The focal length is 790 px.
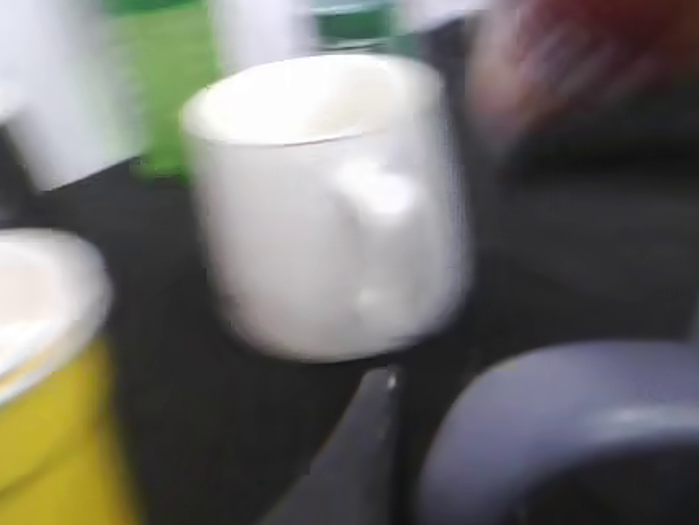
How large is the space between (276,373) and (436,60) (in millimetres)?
329

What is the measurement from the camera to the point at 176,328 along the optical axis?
0.322 metres

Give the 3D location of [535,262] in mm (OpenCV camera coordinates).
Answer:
(77, 0, 324)

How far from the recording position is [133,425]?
27.8 cm

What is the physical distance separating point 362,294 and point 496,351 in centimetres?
5.4

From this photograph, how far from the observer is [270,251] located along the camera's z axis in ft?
0.882

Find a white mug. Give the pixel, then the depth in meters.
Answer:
(328,201), 0.255 meters

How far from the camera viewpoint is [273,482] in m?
0.243

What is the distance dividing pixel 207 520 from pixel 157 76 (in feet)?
0.799

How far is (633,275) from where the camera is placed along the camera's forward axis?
0.306 m

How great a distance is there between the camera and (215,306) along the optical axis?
331 mm

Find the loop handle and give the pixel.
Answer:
(593, 420)

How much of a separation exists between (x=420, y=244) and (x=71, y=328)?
0.112 metres

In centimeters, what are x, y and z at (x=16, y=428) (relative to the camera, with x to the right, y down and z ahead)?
(-7.2, 3.6, 18.5)

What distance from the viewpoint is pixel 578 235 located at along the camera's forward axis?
337mm

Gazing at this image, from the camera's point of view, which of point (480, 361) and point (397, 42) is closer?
point (480, 361)

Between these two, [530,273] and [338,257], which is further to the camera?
[530,273]

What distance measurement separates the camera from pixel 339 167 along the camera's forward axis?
9.87 inches
